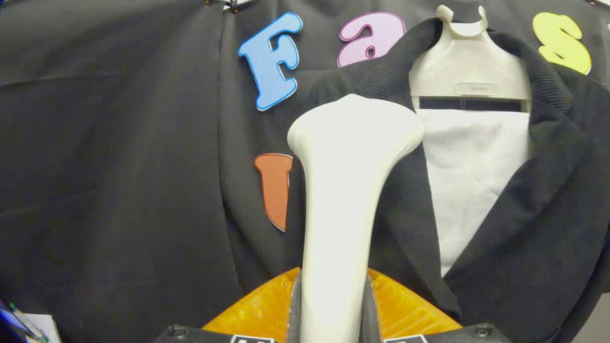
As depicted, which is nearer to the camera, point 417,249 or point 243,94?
point 417,249

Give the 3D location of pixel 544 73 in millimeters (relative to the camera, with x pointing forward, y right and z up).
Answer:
(149, 227, 109)

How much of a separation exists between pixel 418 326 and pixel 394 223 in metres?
0.143

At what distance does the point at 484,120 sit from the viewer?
0.637ft

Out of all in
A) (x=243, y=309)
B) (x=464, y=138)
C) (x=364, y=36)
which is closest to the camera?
(x=243, y=309)

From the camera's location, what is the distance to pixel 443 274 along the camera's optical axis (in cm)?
21.6

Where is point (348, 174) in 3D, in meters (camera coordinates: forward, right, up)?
(0.130, 0.022, -0.002)

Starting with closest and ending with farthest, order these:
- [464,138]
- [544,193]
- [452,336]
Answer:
[452,336], [544,193], [464,138]

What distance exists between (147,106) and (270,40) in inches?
18.31

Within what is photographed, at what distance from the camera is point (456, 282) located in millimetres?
204

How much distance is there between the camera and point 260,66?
78.3 centimetres

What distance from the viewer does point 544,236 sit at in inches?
6.18

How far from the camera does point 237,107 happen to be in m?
0.813

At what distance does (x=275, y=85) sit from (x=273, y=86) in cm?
1.0

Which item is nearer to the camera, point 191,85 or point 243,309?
point 243,309

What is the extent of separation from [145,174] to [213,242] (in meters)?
0.333

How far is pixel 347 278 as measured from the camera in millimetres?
109

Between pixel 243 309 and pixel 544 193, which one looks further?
pixel 544 193

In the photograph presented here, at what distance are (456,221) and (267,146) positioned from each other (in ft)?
2.115

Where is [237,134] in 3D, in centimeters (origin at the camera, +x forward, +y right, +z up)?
(81.1, -22.0, 13.5)

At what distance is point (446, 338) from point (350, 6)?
902 millimetres

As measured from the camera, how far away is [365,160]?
0.133 metres

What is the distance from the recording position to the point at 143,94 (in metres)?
0.630
